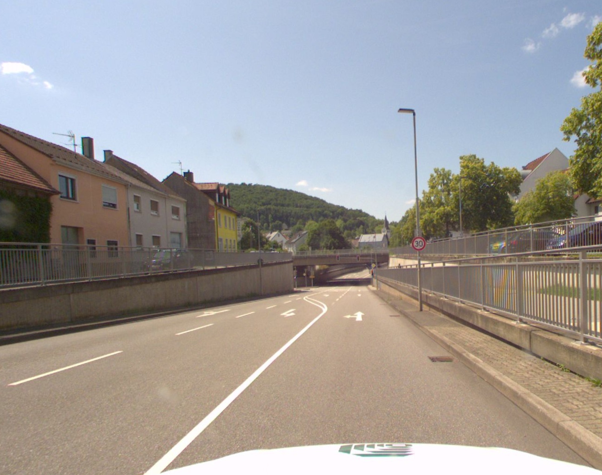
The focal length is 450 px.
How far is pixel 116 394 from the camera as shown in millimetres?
6432

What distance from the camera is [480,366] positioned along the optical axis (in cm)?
650

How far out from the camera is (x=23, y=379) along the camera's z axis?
7.89 m

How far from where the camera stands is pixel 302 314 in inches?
784

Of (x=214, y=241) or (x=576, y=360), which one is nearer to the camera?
(x=576, y=360)

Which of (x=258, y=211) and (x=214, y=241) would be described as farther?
(x=214, y=241)

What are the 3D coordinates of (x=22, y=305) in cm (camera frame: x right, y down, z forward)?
(-787, 200, 1438)

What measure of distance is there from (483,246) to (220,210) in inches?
1745

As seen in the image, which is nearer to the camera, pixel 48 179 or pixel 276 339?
pixel 276 339

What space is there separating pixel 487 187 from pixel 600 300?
27.7m

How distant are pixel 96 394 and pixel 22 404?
818 mm

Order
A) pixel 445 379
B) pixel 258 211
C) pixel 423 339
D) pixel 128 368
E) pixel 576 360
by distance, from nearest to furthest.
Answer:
1. pixel 576 360
2. pixel 445 379
3. pixel 128 368
4. pixel 423 339
5. pixel 258 211

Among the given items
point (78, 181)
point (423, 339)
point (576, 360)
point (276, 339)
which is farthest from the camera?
point (78, 181)

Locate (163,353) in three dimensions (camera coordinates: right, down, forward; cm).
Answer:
(-279, 244, 989)

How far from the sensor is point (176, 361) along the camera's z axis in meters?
8.94

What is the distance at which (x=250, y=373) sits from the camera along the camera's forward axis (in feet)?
24.2

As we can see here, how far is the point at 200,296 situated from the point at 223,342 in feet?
58.7

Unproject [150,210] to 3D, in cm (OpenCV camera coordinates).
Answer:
(-1210, -205, 4041)

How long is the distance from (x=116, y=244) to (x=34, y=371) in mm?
26832

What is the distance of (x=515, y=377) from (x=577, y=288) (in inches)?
57.0

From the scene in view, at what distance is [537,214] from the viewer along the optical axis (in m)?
48.1

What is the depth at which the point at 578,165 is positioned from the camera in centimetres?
1822

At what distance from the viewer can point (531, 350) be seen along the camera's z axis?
688 centimetres
